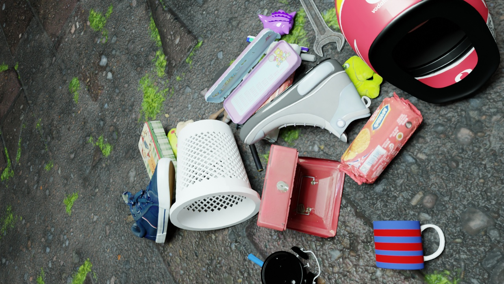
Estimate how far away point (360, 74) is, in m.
0.714
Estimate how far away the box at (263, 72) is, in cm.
79.0
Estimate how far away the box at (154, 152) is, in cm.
97.7
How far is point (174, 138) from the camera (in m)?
0.959
